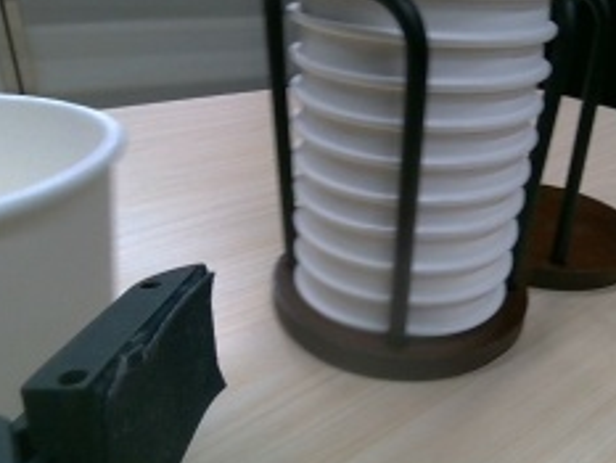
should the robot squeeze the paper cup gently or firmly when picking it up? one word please gently
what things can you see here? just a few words white cups, dark rack with round bases, light wood table, black gripper finger
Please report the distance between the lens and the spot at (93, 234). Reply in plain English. The camera is 0.126 meters from the spot at (93, 234).
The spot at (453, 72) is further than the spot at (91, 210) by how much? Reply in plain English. 0.036 meters behind.
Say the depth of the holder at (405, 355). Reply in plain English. About 0.192 meters from the camera.
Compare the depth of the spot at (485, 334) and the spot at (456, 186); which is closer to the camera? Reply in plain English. Should be the spot at (456, 186).
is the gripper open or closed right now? i can't tell for sure, since only one of its fingers is clearly in view.
